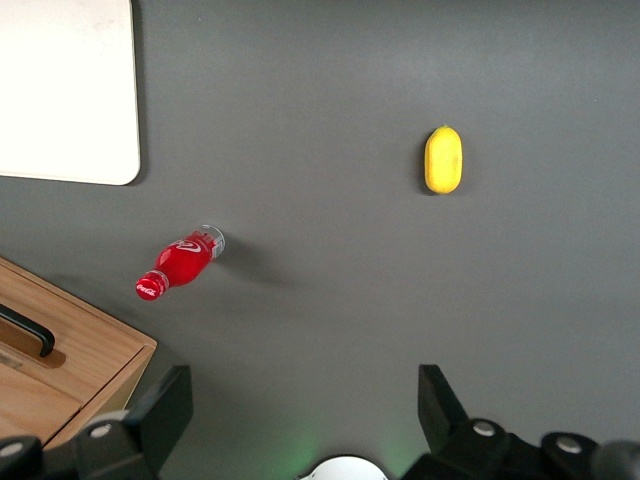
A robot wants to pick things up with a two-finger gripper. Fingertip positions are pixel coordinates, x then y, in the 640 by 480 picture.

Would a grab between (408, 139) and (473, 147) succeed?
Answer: Yes

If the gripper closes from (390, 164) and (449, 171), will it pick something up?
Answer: No

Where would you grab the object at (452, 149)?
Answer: [[415, 160], [465, 159]]

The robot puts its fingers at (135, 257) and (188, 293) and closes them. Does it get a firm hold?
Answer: Yes

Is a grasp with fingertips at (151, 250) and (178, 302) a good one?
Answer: Yes

